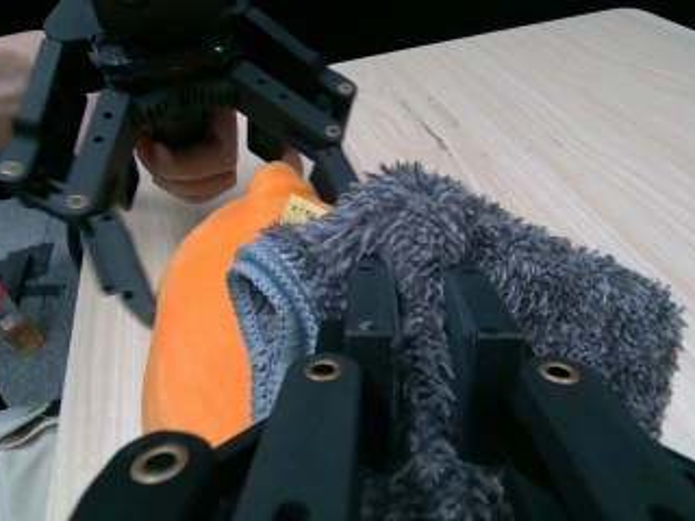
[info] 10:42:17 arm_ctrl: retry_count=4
Operator: If I drew a straight line from the shaggy grey cloth located at (513, 270) to point (287, 407), how long would it be? In m, please. Leave out the unit.
Robot: 0.063
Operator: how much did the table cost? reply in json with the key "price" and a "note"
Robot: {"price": null, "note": "can't tell the price from a photo"}
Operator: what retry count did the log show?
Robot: it was 4
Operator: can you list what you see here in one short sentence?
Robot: there's a fluffy grey cloth, a soft orange object with a yellow tag, two black grippers, a hand and a light wood table.
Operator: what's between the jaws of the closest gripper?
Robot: it's pinching a fluffy grey cloth.
